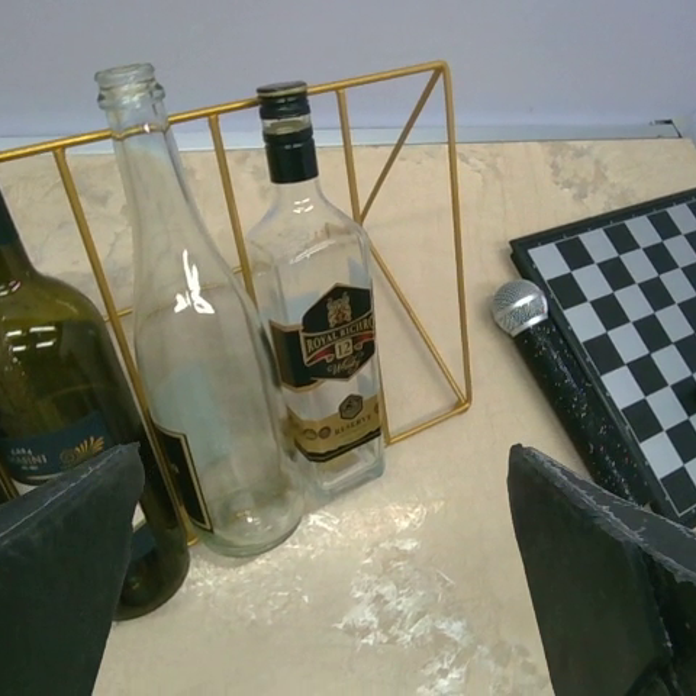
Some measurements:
measured fingertip distance to the wine bottle at <308, 242>: 9.3 inches
